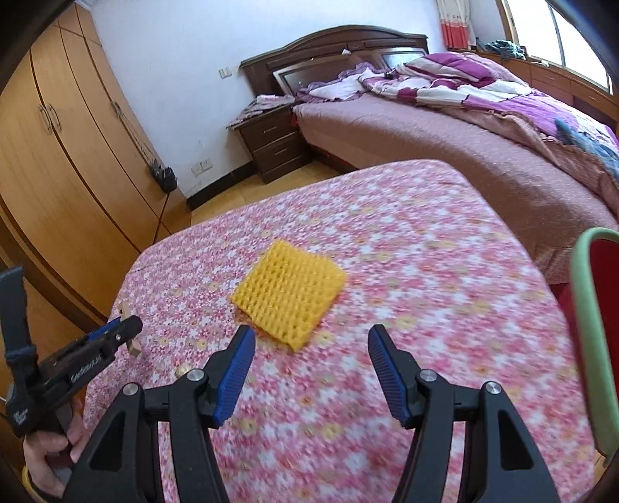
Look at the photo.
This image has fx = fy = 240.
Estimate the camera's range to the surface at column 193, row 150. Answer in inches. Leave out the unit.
62.2
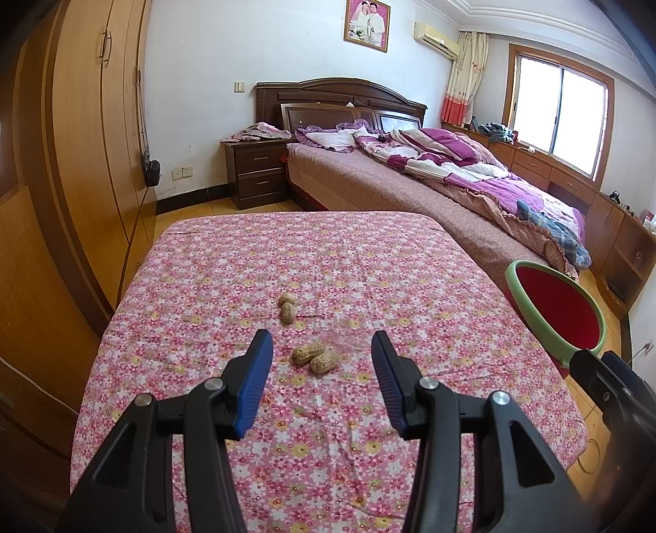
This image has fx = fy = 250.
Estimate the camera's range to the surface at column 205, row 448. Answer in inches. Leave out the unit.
1.9
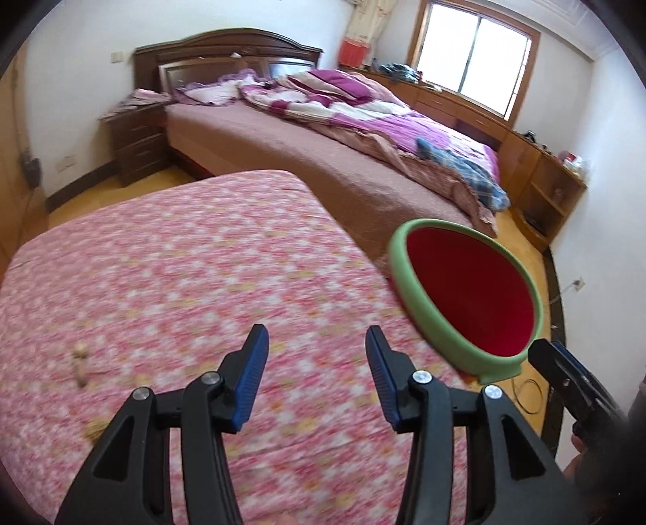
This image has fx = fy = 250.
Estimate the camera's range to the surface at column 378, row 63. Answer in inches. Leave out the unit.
97.1
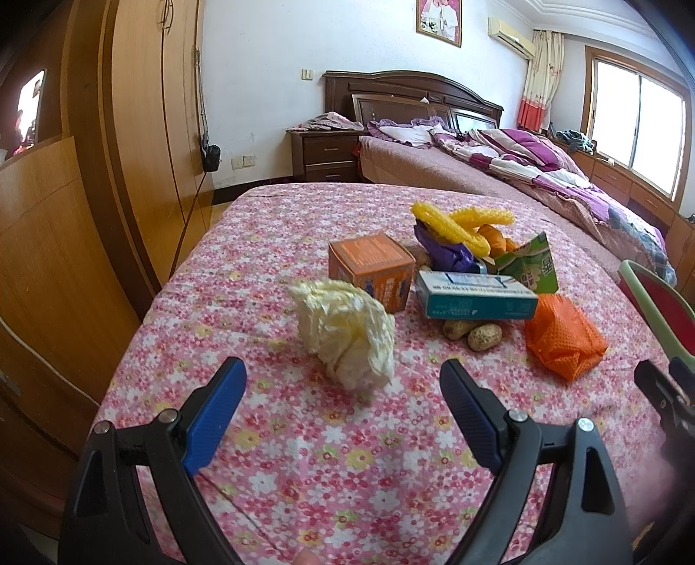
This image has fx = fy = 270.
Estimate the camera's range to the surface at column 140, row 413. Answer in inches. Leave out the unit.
4.6
